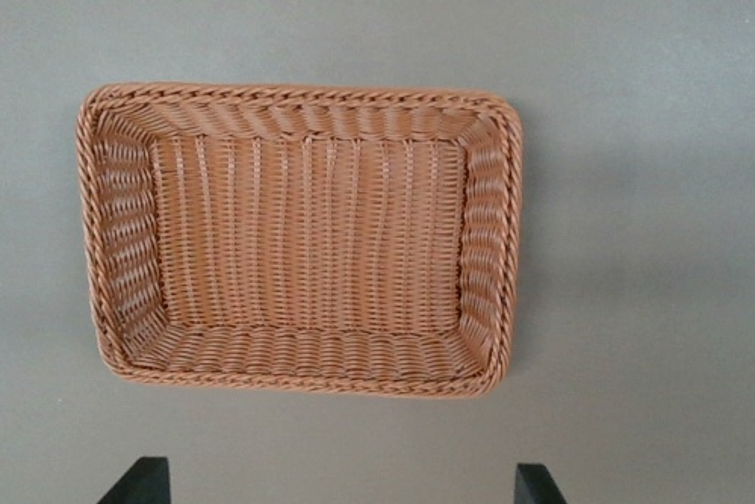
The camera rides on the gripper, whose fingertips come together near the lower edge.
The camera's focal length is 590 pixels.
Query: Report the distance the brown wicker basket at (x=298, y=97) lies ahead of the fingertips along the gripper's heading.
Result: 0.297 m
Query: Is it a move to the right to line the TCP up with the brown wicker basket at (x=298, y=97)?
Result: no
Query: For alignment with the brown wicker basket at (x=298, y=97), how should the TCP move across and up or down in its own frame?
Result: 0.052 m left, 0.170 m up
